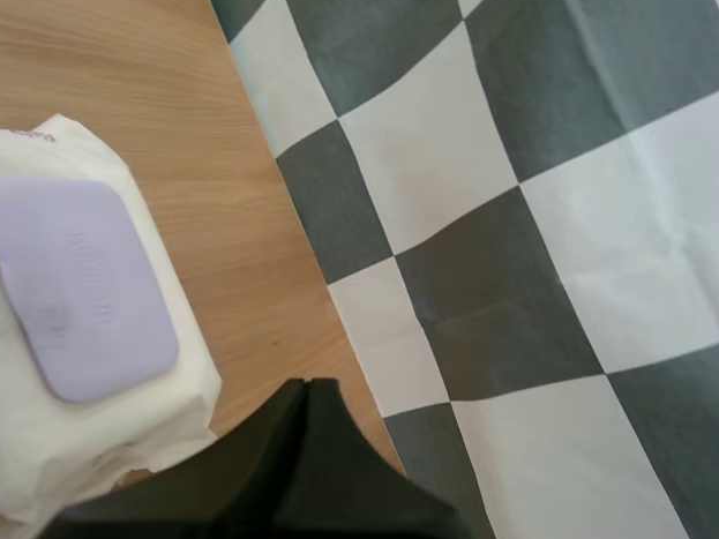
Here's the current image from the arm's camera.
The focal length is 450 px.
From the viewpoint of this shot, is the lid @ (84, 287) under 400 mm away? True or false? True
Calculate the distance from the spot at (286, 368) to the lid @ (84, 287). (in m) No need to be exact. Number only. 0.21
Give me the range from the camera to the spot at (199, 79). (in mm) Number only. 442
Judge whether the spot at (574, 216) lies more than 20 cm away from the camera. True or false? True
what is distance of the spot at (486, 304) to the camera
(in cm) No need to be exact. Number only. 38
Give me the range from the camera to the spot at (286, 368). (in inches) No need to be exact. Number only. 16
